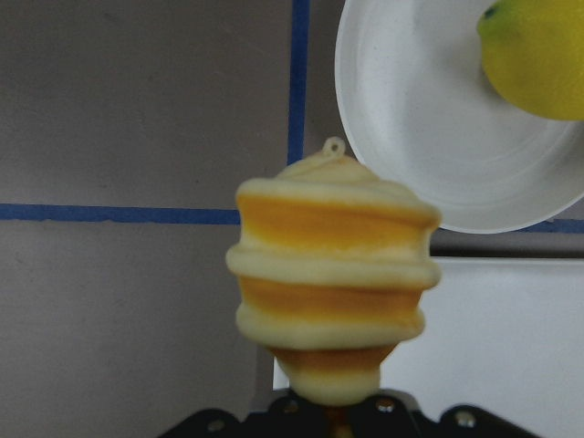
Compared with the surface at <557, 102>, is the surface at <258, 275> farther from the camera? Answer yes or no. no
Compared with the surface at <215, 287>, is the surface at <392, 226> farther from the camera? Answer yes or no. no
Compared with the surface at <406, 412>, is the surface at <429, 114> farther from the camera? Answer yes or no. yes
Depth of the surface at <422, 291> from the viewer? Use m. approximately 0.112 m
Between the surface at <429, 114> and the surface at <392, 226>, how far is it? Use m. approximately 0.188 m
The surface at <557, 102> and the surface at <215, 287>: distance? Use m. approximately 0.230 m
